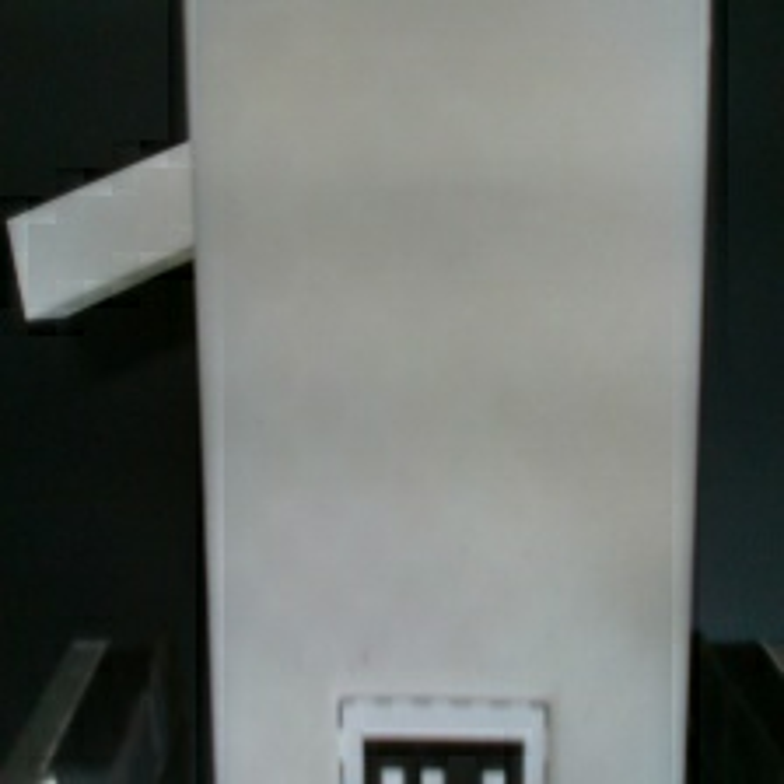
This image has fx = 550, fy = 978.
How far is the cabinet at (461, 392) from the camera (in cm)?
6.2
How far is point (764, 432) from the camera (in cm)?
23.8
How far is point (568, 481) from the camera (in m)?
0.064
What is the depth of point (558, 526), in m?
0.064
